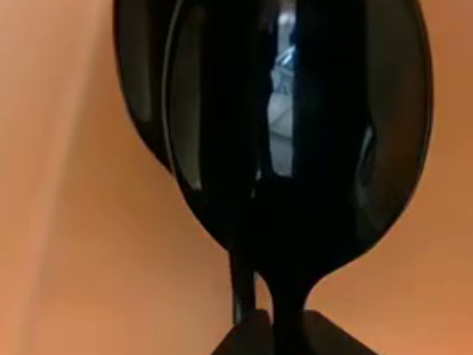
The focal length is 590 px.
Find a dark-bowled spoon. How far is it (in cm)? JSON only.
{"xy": [299, 75], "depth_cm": 8.7}
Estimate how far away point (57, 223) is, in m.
0.119
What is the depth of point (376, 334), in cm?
12.2
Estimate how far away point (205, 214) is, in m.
0.096
